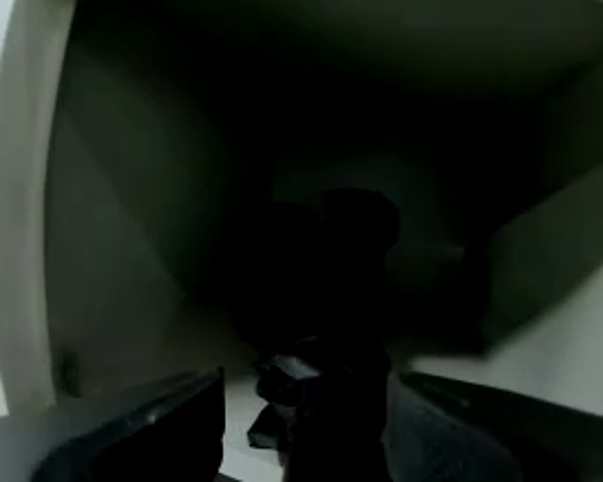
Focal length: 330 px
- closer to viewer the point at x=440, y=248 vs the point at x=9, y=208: the point at x=9, y=208
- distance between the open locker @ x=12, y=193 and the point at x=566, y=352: 0.291 meters
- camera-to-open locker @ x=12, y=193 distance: 0.114 meters
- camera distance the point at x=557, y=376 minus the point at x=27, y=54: 0.064 meters
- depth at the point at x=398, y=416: 0.096 meters
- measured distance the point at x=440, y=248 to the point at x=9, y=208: 0.415 meters
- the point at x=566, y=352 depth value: 0.161 meters
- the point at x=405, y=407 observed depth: 0.094 meters
